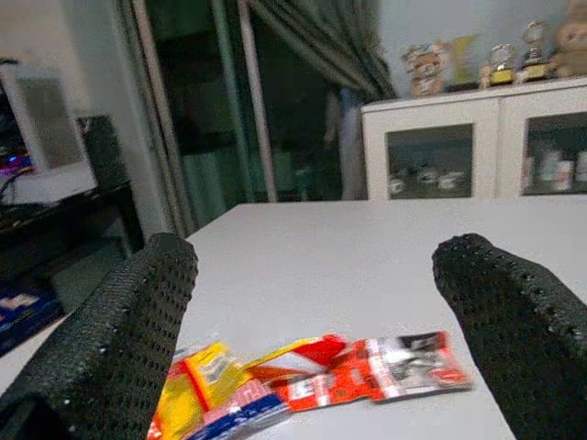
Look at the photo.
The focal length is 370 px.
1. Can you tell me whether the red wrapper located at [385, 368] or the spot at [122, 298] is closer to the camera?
The spot at [122, 298].
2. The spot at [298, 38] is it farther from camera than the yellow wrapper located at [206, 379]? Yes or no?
Yes.
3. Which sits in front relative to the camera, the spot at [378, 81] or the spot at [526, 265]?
The spot at [526, 265].
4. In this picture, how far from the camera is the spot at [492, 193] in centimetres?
~99.2 centimeters.
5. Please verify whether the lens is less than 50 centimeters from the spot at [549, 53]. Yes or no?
No.
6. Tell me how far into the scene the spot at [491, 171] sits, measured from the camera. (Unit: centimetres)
~97.6 centimeters.
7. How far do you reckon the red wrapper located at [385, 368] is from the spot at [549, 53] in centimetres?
~123.1 centimeters.
